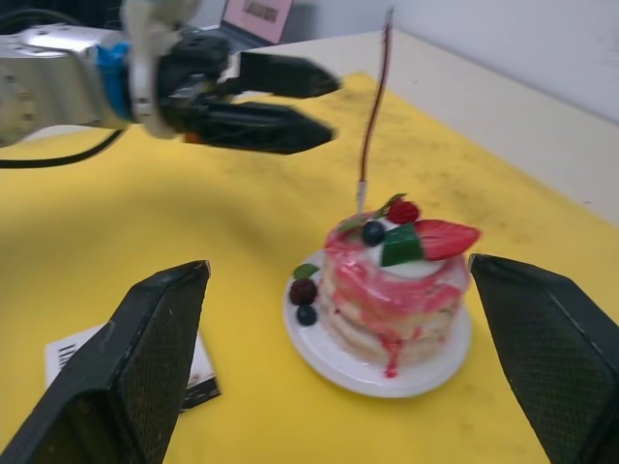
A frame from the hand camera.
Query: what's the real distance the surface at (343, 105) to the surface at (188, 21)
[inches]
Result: Straight line: 11.6 in.
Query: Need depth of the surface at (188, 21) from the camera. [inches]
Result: Roughly 9.5 in.
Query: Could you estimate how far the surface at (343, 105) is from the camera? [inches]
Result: The camera is 20.0 in from the surface at (343, 105).
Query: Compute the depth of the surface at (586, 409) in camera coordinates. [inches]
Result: 2.4 in from the camera.
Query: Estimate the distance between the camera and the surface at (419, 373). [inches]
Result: Approximately 8.6 in.
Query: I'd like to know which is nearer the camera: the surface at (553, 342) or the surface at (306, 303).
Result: The surface at (553, 342), by the look of it.
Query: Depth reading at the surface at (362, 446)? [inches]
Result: About 7.8 in from the camera.
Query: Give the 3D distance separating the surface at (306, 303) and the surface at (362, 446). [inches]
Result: Looks like 3.5 in.
